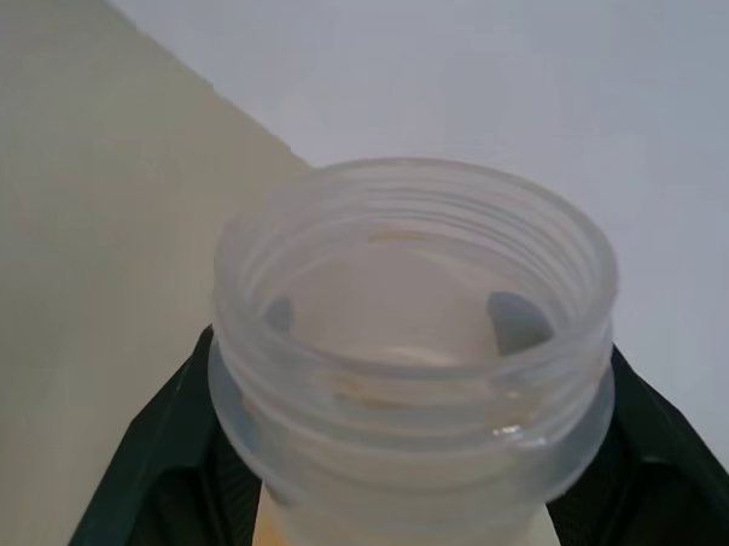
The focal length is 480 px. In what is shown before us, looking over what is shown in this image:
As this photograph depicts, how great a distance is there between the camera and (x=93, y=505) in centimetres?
5.8

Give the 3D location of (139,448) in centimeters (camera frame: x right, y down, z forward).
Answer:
(-2.9, 2.3, 6.1)

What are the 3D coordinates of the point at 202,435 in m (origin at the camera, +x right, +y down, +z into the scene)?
(-0.021, 0.021, 0.062)

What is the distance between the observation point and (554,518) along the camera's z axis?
0.073 meters

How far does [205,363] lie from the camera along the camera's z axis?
70 millimetres

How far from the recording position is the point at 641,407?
6.6cm

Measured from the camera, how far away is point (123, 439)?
0.203ft

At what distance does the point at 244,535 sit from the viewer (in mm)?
71

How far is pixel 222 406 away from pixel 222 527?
1.6cm

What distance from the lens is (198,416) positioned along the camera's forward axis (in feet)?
0.209

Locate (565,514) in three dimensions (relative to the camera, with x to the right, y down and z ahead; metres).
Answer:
(0.030, 0.036, 0.071)

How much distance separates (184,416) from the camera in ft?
0.209

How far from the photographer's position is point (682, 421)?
0.065 m
